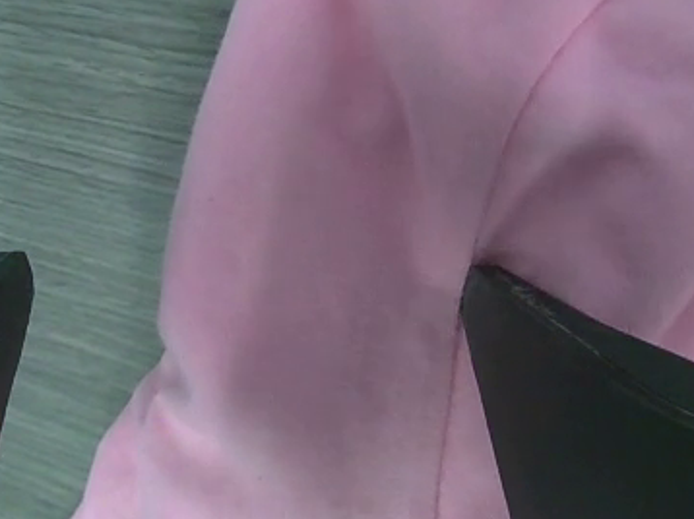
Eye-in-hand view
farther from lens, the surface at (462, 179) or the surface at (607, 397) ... The surface at (462, 179)
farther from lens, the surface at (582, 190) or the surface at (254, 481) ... The surface at (254, 481)
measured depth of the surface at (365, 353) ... 0.161 metres
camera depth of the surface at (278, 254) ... 0.157 metres
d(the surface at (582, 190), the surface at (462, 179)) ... 0.021 metres
